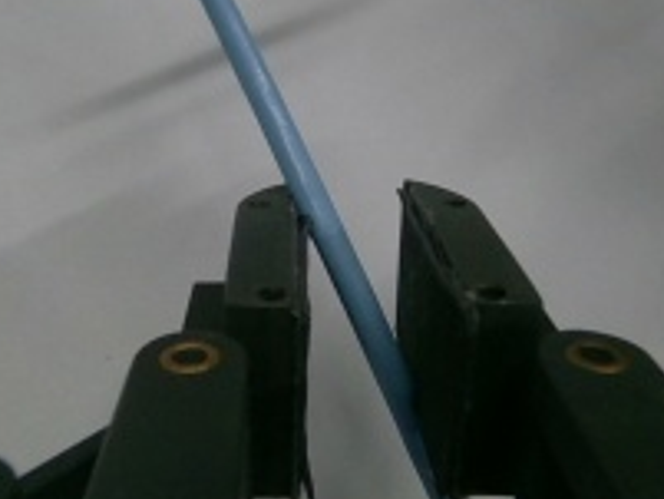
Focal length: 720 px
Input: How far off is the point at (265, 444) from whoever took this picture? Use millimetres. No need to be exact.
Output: 72
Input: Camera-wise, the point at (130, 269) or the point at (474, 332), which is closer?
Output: point at (474, 332)
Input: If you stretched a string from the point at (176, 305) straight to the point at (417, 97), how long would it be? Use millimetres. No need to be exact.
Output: 71
